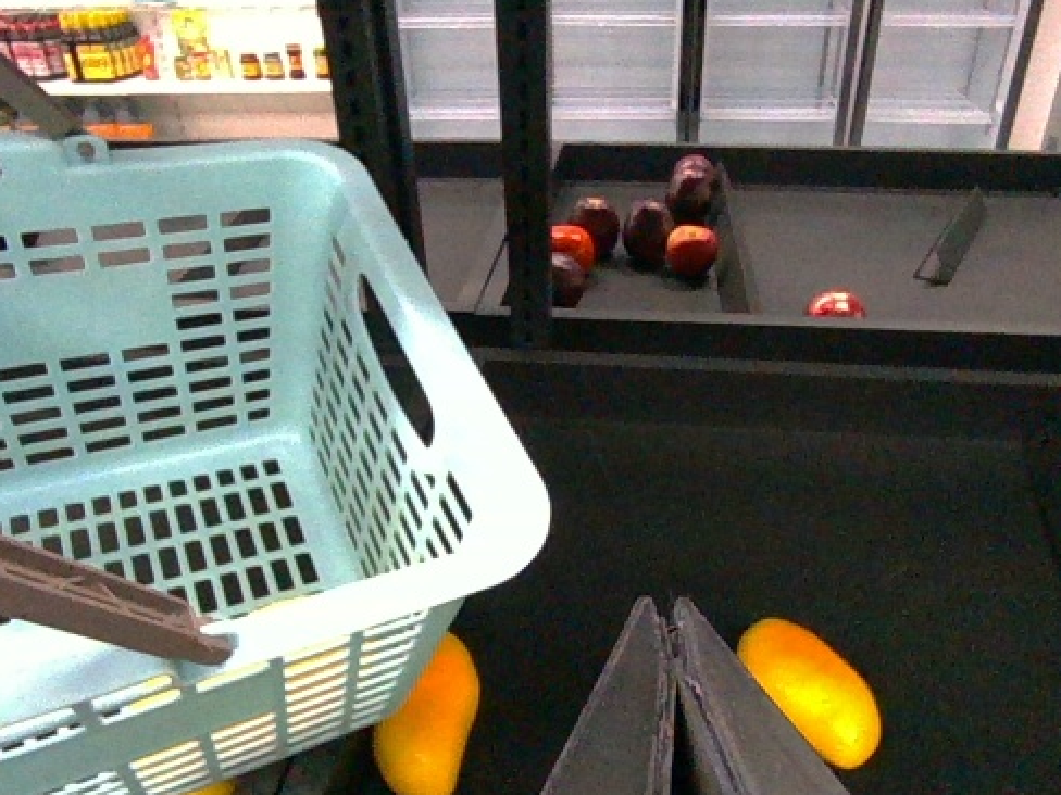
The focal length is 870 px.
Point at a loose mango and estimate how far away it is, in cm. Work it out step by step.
Pixel: (812, 691)
Opposite edges: (759, 621), (872, 752)
Size in pixels = sqrt((872 - 759)^2 + (752 - 621)^2) = 173 px
True size: about 11.2 cm
Distance = focal length * true size / size in pixels = 870 * 11.2 / 173 = 56.3 cm
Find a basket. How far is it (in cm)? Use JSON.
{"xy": [496, 515], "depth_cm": 31.0}
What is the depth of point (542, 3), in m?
0.738
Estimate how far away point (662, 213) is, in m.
1.260
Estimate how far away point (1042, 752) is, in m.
0.565
